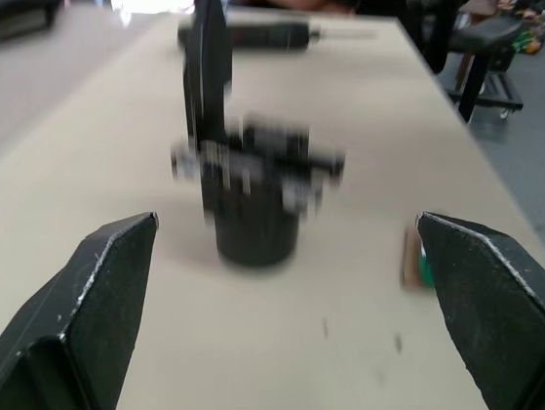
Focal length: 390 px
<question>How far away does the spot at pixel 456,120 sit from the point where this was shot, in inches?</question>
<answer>Somewhere near 15.3 inches.</answer>
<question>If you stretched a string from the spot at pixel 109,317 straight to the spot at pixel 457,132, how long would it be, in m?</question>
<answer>Approximately 0.373 metres.</answer>
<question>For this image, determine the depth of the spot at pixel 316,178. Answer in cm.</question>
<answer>About 18.5 centimetres.</answer>
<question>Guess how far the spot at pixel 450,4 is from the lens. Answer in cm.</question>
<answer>It's 96.3 centimetres away.</answer>
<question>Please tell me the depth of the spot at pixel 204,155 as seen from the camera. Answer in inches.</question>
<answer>It's 7.5 inches away.</answer>
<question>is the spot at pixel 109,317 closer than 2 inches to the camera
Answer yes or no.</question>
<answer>No</answer>
